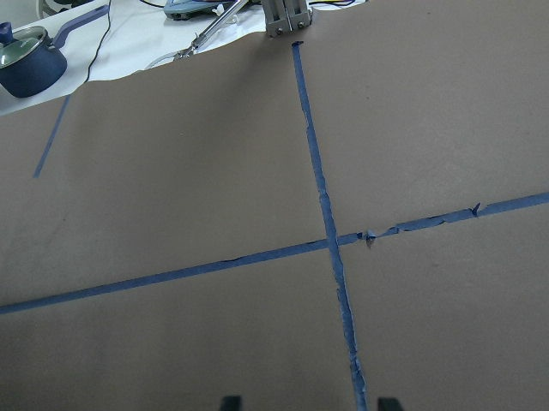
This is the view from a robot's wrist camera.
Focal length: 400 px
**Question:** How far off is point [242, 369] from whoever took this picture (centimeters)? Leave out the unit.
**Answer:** 32.6

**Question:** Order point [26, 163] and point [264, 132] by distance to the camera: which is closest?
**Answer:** point [264, 132]

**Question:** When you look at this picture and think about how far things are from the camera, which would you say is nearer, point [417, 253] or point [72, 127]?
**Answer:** point [417, 253]

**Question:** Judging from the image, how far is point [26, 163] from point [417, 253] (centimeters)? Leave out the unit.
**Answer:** 57.2

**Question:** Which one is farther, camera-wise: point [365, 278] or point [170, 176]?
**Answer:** point [170, 176]

